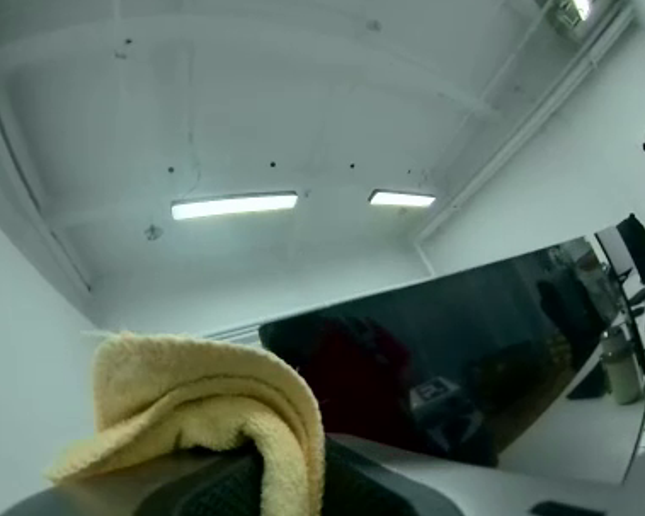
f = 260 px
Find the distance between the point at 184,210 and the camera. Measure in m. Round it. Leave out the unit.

2.04

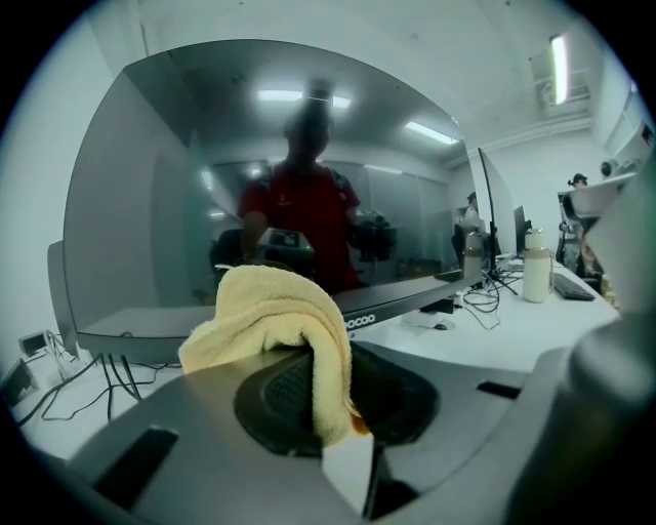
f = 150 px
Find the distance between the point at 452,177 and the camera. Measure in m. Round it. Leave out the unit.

2.82

